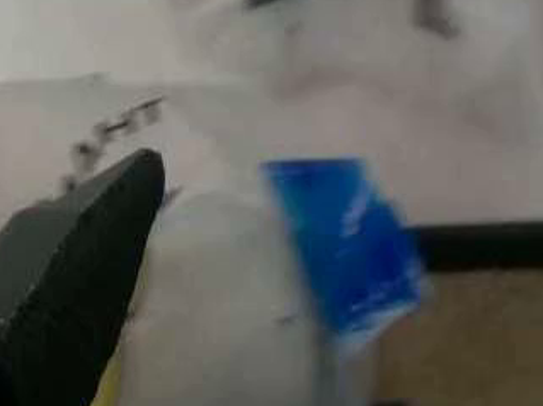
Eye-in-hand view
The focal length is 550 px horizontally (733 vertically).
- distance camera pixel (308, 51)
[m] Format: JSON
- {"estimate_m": 0.457}
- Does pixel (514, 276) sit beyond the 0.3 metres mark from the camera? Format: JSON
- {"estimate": true}
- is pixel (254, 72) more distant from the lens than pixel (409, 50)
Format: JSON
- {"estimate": true}
